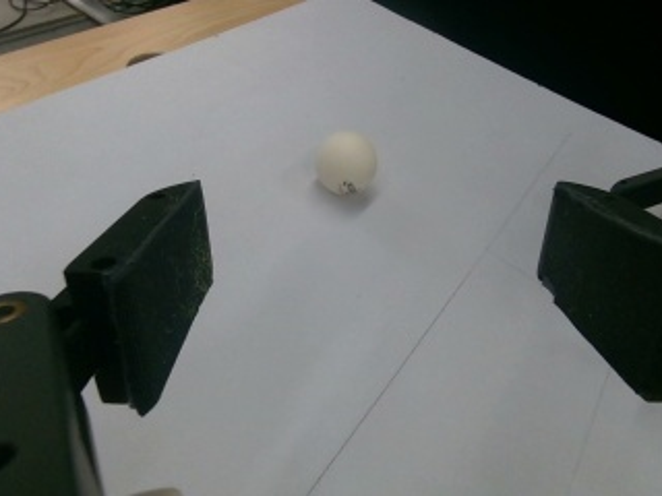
To fit around the white ball at pixel (x=346, y=162), the fingers should spread 3.9 cm.
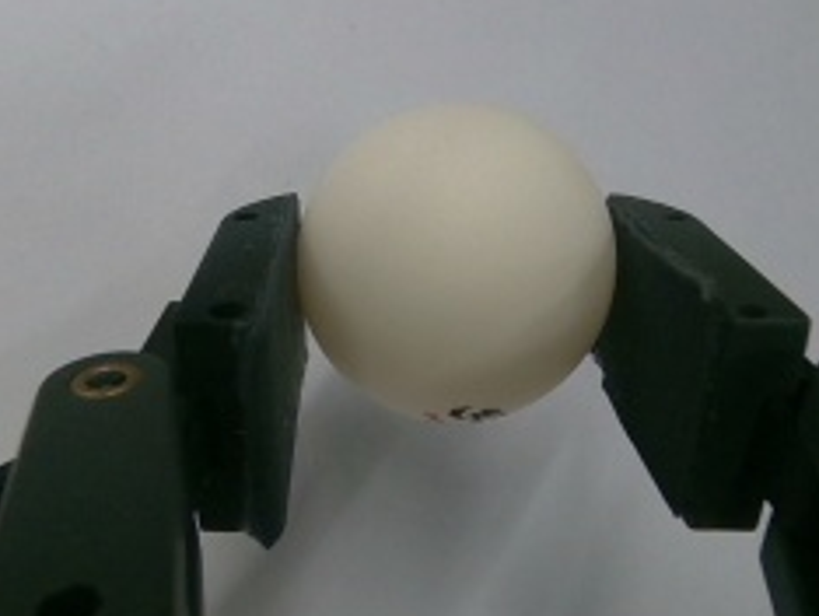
To fit around the cream ball at pixel (x=456, y=264), the fingers should spread 3.7 cm.
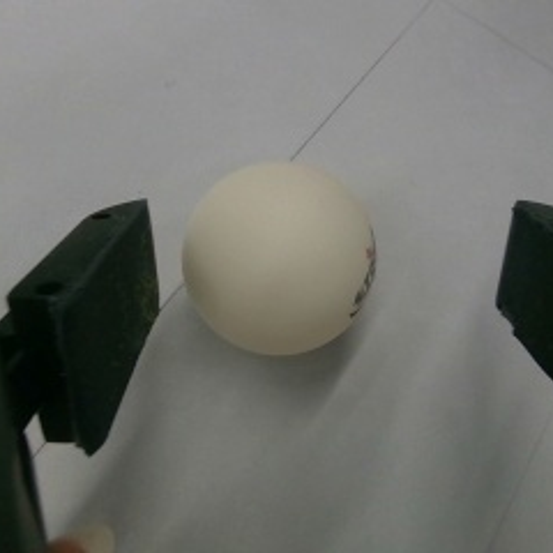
To fit around the ping-pong ball at pixel (x=277, y=254), the fingers should spread 3.6 cm.
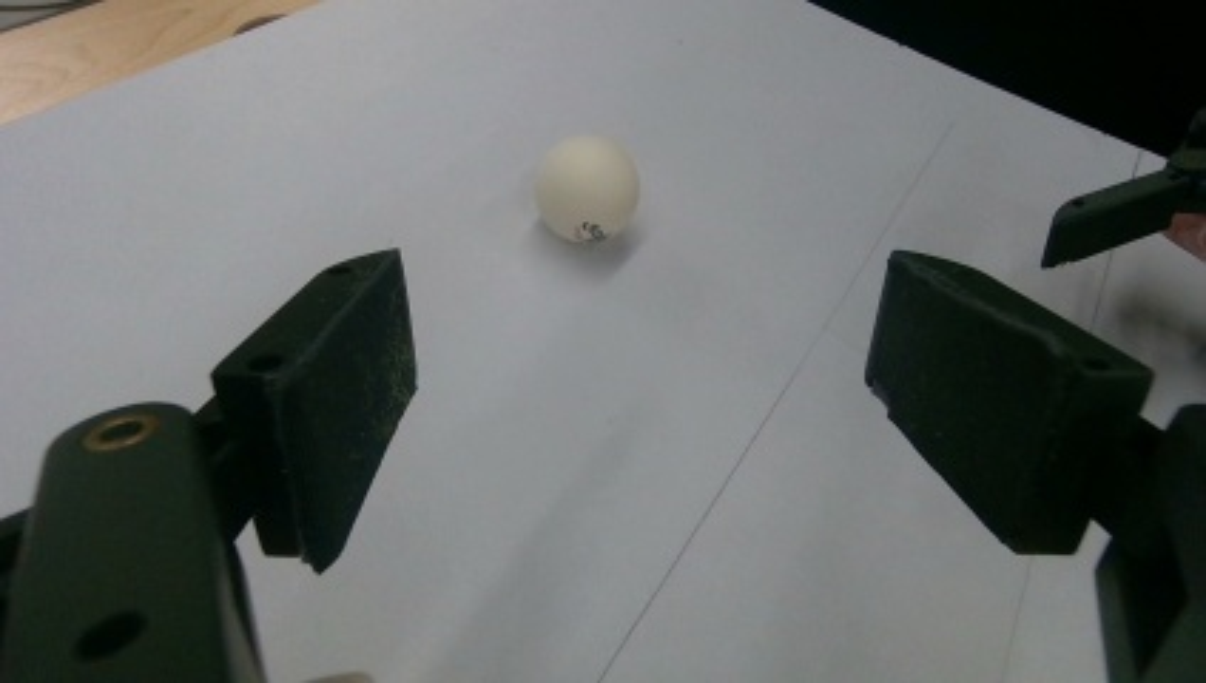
To fit around the ball at pixel (x=587, y=186), the fingers should spread 3.8 cm.
